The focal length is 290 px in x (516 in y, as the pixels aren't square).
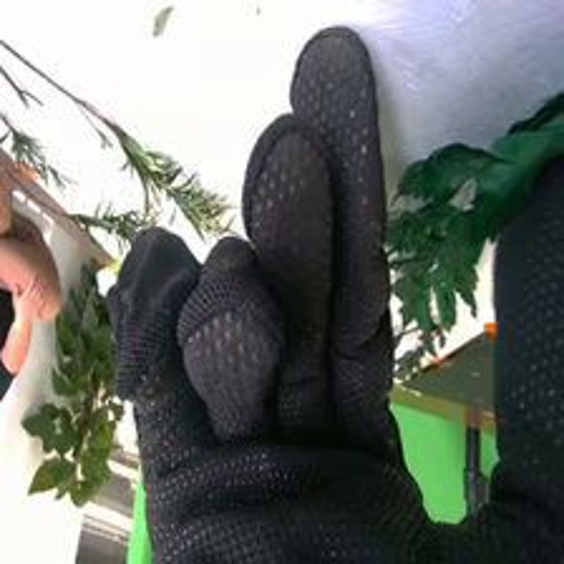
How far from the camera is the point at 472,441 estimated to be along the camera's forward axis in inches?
19.25

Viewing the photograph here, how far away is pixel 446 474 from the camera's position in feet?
3.998

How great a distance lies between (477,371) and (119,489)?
415.1 centimetres

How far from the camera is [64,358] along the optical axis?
2.660 metres

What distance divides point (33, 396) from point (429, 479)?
10.180 ft

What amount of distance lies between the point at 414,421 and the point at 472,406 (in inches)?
40.48

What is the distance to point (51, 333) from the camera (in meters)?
2.599

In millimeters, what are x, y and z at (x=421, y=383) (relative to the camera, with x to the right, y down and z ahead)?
(155, 66, 321)

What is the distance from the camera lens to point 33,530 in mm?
2572

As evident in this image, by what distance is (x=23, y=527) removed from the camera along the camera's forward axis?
247.9 cm

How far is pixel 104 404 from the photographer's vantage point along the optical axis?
2790 mm

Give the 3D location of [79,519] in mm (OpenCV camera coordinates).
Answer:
(-2242, 1473, 3074)

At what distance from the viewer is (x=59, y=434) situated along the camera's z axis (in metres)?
2.555

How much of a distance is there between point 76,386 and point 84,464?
415mm

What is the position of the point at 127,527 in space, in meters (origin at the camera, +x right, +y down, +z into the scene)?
(-1.912, 1.689, 3.420)

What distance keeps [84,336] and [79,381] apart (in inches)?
9.36

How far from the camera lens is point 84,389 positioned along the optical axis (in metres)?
2.648

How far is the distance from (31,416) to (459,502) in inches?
126.50
